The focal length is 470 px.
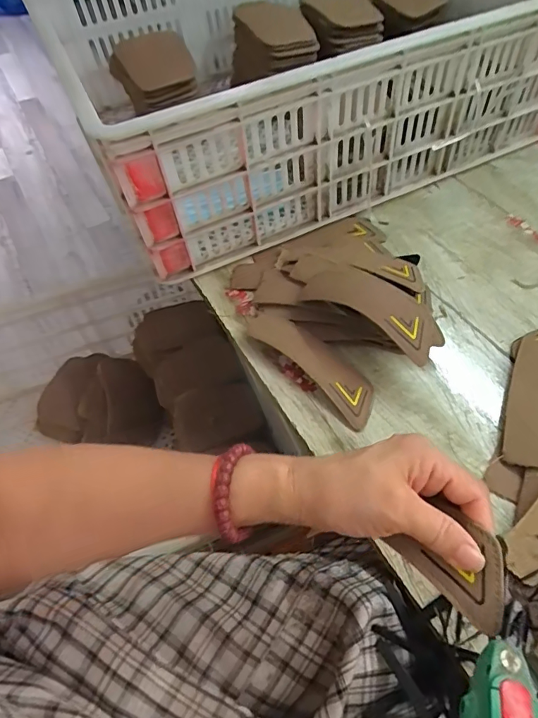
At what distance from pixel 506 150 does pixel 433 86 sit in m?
0.201

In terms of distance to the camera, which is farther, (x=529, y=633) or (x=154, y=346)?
(x=154, y=346)

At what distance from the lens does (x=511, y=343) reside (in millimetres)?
460

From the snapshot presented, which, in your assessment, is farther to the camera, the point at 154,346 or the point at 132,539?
the point at 154,346

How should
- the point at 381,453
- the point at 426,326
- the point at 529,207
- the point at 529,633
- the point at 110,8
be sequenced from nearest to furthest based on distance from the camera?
the point at 381,453 → the point at 529,633 → the point at 426,326 → the point at 529,207 → the point at 110,8

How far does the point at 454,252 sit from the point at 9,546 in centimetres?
50.2

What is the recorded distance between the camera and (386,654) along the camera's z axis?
13.60 inches

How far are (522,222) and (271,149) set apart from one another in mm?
323

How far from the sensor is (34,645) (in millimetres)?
349

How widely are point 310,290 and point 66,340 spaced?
535 millimetres

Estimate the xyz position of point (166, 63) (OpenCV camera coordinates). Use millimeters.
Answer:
(-169, -492, 790)

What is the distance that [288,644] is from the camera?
349mm

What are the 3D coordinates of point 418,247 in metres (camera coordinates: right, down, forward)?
(0.178, -0.132, 0.544)

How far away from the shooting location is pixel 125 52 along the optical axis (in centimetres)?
72.8

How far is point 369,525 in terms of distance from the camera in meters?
0.258

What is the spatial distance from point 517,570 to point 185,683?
9.69 inches

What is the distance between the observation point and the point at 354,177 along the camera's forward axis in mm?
552

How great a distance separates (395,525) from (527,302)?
0.349 m

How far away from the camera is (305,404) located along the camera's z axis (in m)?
0.442

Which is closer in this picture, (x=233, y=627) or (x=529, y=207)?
(x=233, y=627)

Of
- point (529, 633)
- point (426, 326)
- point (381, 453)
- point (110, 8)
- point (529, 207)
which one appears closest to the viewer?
point (381, 453)

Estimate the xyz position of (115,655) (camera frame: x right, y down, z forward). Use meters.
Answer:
(-0.102, 0.199, 0.331)

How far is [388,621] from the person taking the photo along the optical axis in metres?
0.347
